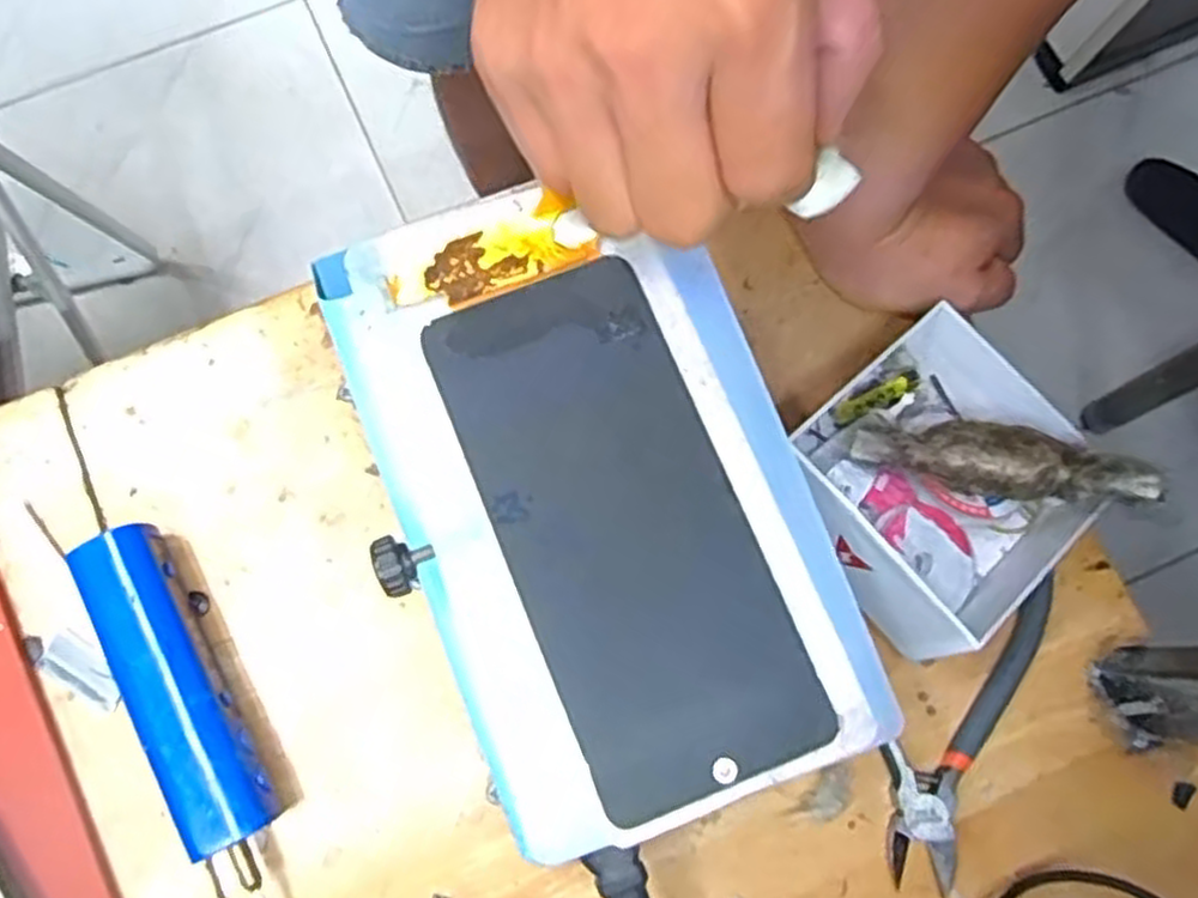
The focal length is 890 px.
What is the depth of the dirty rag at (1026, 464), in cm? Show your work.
Edge pixels: (853, 442), (1164, 480)
Physical span: about 12.0 cm
Span in pixels = sqrt((1164 - 853)^2 + (480 - 442)^2) = 313 px
Distance from the camera = focal length * physical span / span in pixels = 890 * 12.0 / 313 = 34.1 cm
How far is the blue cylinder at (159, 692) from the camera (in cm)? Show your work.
Edge pixels: (106, 532), (239, 844)
Physical span: about 13.4 cm
Span in pixels = sqrt((239 - 106)^2 + (844 - 532)^2) = 339 px
Distance from the camera = focal length * physical span / span in pixels = 890 * 13.4 / 339 = 35.2 cm
